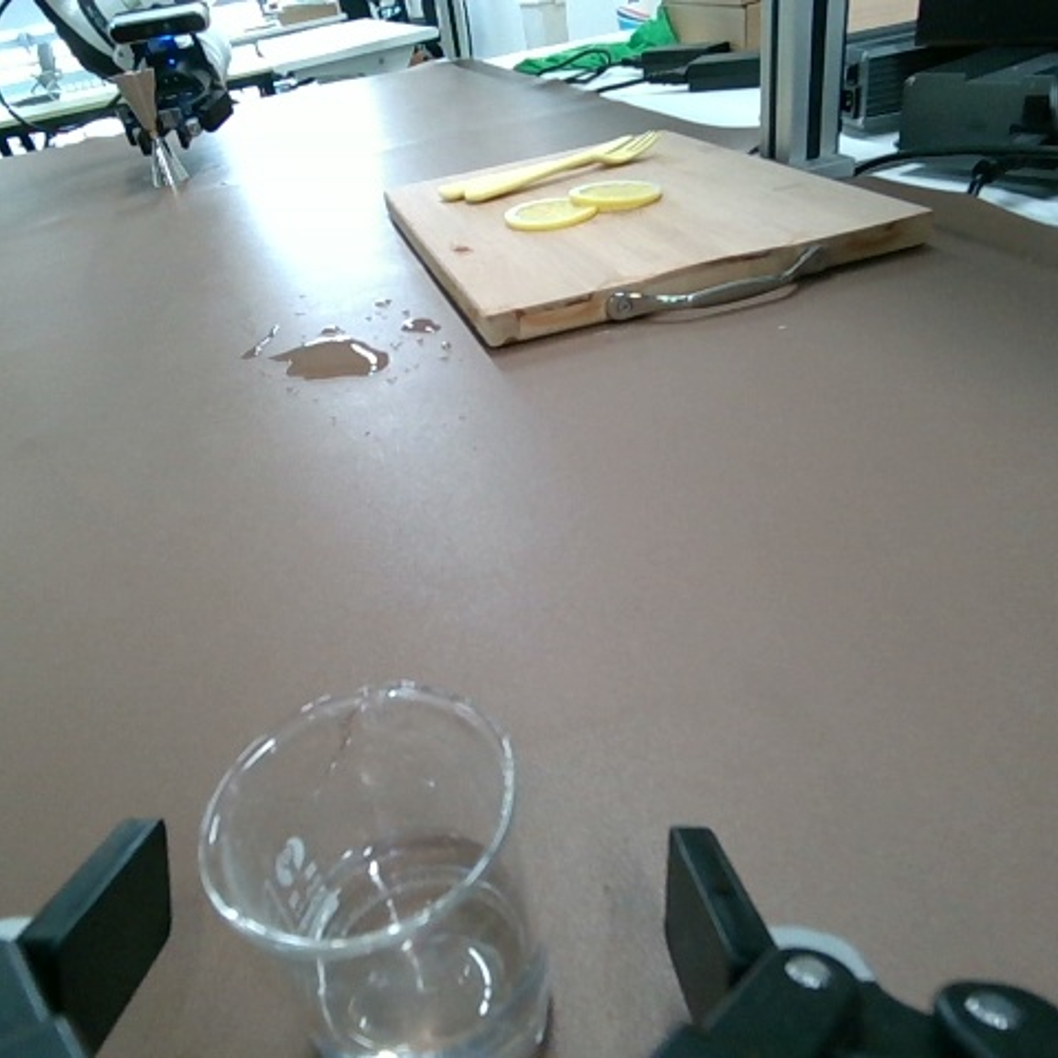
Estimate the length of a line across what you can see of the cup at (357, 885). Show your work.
Actual span ≈ 6.1 cm
Endpoints: (216, 909), (514, 860)
Span in pixels = √((514 − 216)² + (909 − 860)²) = 302 px
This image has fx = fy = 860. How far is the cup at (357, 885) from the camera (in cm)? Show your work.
Distance = focal length × actual span / span in pixels = 860 × 6.1 / 302 = 17.4 cm
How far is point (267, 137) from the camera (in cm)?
113.4
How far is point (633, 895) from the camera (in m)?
0.17
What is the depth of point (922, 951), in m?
0.15
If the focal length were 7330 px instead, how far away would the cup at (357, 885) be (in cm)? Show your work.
Distance = focal length × actual span / span in pixels = 7330 × 6.1 / 302 = 148.1 cm
